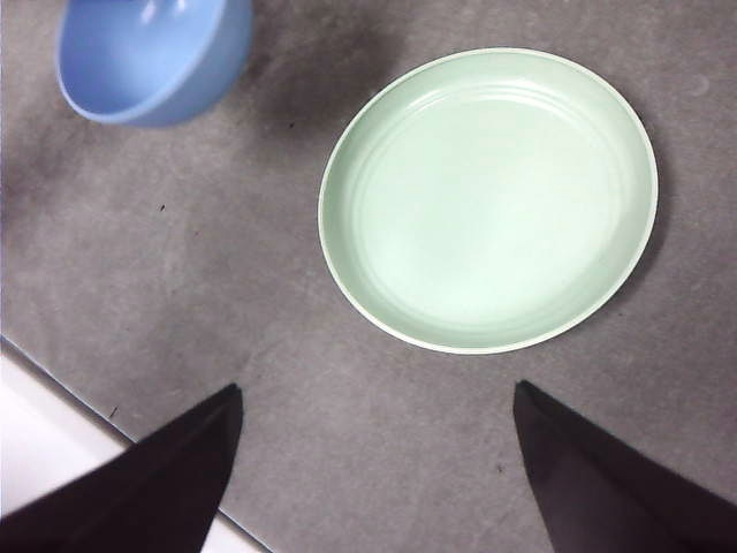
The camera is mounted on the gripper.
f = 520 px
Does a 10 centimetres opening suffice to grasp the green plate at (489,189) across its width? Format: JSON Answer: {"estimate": false}
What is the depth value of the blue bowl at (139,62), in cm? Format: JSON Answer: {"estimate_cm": 36.0}
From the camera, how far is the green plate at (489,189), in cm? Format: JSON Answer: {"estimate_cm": 33.6}
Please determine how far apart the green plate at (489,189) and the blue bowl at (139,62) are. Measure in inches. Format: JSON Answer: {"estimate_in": 10.0}
